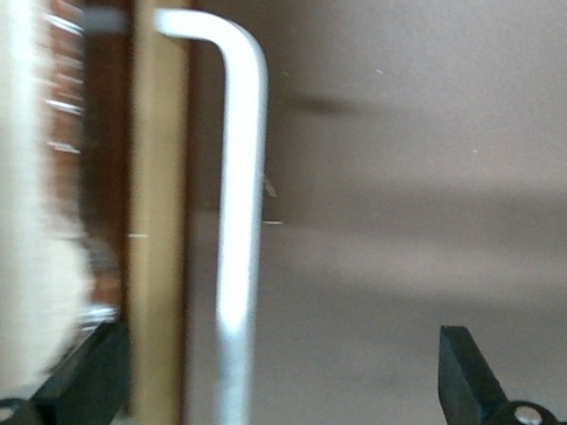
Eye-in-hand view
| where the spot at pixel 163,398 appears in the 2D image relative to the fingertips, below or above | below |
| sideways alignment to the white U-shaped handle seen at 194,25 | 1.1 inches left |
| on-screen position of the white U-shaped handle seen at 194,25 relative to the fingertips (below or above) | above |
